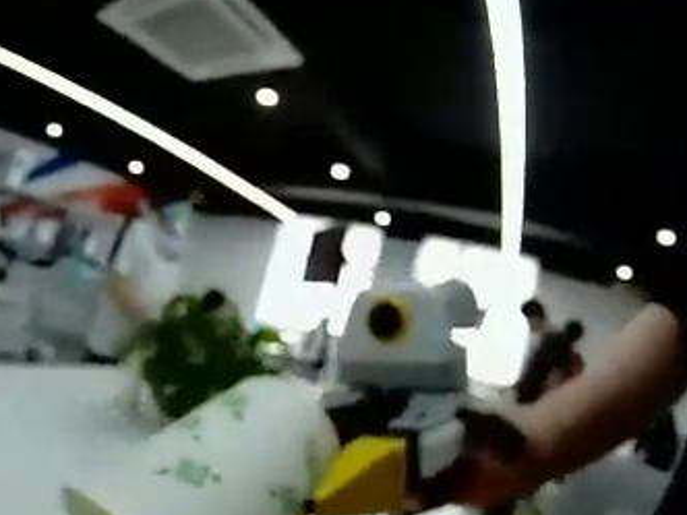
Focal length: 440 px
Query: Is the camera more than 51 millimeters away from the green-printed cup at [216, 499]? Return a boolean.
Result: True
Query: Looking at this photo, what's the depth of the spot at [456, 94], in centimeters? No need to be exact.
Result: About 312 centimeters
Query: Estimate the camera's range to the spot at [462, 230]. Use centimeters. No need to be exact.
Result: About 580 centimeters
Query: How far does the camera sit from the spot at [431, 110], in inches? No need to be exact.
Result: About 135 inches
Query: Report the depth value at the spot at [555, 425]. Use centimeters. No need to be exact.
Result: About 27 centimeters
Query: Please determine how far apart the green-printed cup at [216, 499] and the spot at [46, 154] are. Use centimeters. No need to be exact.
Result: About 594 centimeters
